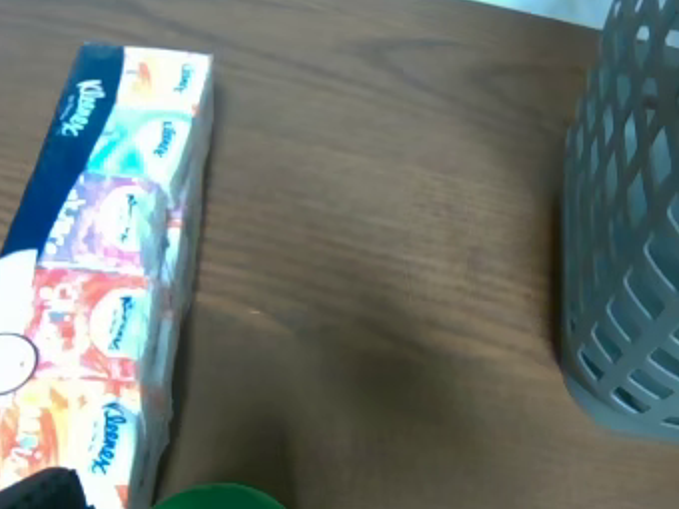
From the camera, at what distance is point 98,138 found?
34.6cm

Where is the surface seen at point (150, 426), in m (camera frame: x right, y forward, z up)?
(-0.081, 0.288, -0.075)

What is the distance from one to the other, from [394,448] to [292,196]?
0.17 m

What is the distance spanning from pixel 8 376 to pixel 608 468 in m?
0.29

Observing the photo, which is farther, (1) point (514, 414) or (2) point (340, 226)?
(2) point (340, 226)

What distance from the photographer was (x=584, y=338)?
305 mm

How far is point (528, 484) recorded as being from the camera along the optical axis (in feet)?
1.04

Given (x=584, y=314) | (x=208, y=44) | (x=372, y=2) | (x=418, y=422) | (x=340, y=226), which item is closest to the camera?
(x=584, y=314)

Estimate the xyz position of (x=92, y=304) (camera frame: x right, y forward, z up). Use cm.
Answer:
(-10.6, 29.4, -2.2)

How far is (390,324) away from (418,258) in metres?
0.05

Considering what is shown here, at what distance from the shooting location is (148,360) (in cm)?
29.4

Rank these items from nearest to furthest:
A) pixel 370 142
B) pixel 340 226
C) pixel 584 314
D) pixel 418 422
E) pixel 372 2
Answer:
1. pixel 584 314
2. pixel 418 422
3. pixel 340 226
4. pixel 370 142
5. pixel 372 2

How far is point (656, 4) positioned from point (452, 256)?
0.19 metres

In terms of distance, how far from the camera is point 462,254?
0.40 meters

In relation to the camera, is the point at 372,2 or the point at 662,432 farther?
the point at 372,2

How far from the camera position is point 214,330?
0.35m

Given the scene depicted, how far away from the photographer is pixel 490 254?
15.79 inches

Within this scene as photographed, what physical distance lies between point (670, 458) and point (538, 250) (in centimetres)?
14.5

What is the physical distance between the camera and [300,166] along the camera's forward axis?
0.43 metres

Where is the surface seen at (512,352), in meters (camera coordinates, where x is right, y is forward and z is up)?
(0.099, 0.362, -0.056)

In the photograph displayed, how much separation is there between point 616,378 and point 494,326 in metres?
0.09

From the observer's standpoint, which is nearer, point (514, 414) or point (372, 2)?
point (514, 414)

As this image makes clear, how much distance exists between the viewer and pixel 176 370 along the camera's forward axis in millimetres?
340
